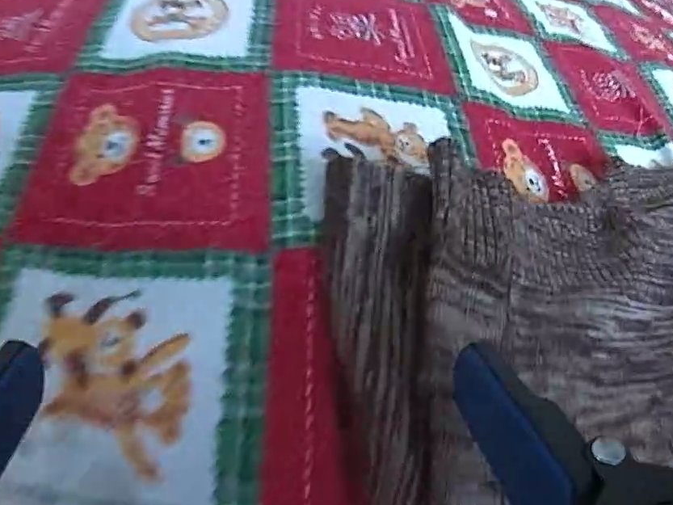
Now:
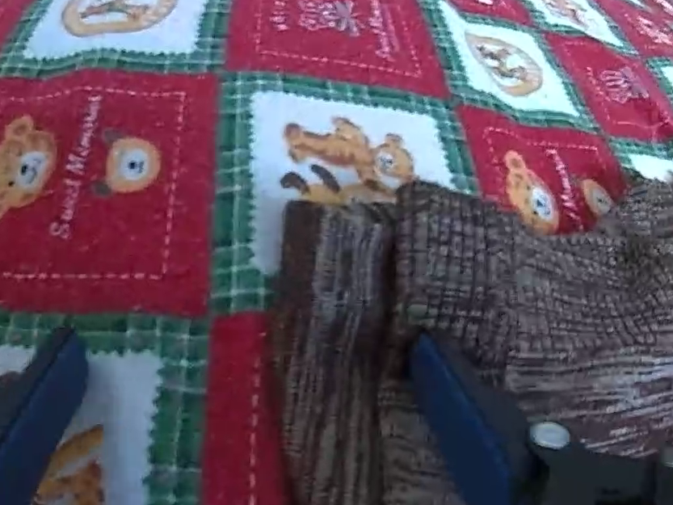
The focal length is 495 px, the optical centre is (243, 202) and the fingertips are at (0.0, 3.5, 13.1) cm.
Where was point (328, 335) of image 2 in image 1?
[362, 251]
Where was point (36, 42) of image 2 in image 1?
[110, 45]
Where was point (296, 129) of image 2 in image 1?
[332, 116]
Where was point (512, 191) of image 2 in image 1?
[508, 170]
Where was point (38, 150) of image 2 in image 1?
[121, 131]
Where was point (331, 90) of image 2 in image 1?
[359, 87]
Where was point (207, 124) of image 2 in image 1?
[261, 111]
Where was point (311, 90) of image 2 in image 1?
[343, 86]
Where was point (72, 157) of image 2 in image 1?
[151, 136]
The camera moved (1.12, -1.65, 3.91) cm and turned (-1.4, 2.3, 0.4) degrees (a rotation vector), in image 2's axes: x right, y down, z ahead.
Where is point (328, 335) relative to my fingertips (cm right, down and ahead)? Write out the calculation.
Same point in image 1: (362, 251)
Lens distortion: small
With the camera's turn undone = (362, 251) rotated by (1.4, -2.3, -0.4) degrees = (341, 238)
Disparity in y = 238 - 335 = -97 px
Pixels from centre = 238 - 202 = 36 px
Depth = (focal length * move down - pixels from centre * move ahead) / disparity = (495 * (-1.65) - 36 * 3.91) / (-97) = (-816.75 - 140.76) / (-97) = -957.51 / (-97) = 9.9 cm
Right of the camera: about 1.8 cm
Down from the camera: about 2.8 cm
From the fingertips = (right, down, depth) - fingertips = (1.8, 2.8, 9.9) - (0.0, 3.5, 13.1) = (1.8, -0.7, -3.2) cm
Is that point where the fingertips would close? maybe
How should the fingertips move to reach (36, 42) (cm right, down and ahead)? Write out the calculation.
Same point in image 1: (110, 45)
Lens distortion: too large to triangulate
Depth by eye: about 19.1 cm
Right of the camera: about -8.8 cm
Down from the camera: about -6.9 cm
From the fingertips = (right, down, depth) - fingertips = (-8.8, -6.9, 19.1) - (0.0, 3.5, 13.1) = (-8.8, -10.4, 6.0) cm
Is that point where the fingertips would close? no
